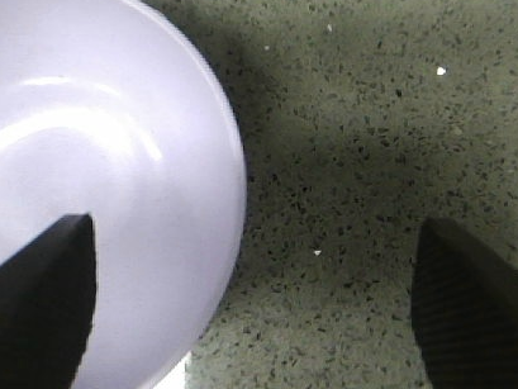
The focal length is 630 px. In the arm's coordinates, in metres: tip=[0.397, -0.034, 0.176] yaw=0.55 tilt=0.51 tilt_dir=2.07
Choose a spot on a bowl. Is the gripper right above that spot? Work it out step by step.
Bowl: at (28, 96)
Where the gripper would land: (249, 239)
Gap right in the image ~ -0.079 m
Gap up in the image ~ 0.046 m
Image right, in the arm's axes = (cos(yaw), sin(yaw)) = (cos(0.55), sin(0.55)) = (0.853, 0.523)
Image up, in the arm's axes = (-sin(yaw), cos(yaw)) = (-0.523, 0.853)
Move = gap right * image right + gap up * image up = -0.079 * (0.853, 0.523) + 0.046 * (-0.523, 0.853) = (-0.091, -0.002) m
New position = tip + move = (0.397, -0.034) + (-0.091, -0.002) = (0.306, -0.036) m
Distance to move = sqrt((-0.091)**2 + (-0.002)**2) = 0.091 m
Lined up (within 0.02 m)? 0.091 >= 0.02, so no
